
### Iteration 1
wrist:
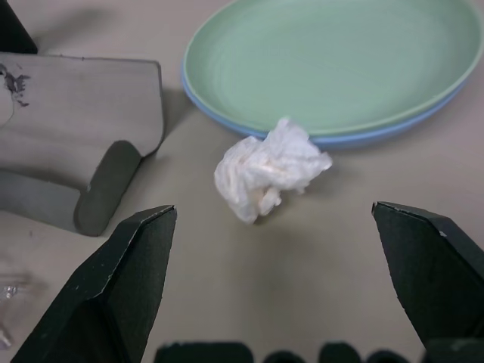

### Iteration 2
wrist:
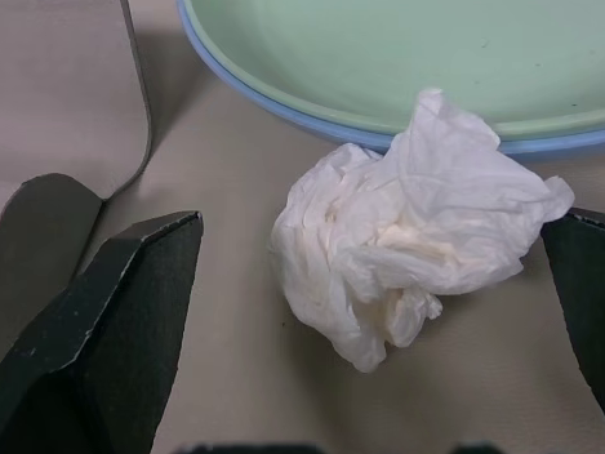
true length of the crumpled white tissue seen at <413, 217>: 5 centimeters
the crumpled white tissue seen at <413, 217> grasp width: 3 centimeters
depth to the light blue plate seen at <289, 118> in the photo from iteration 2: 11 centimeters
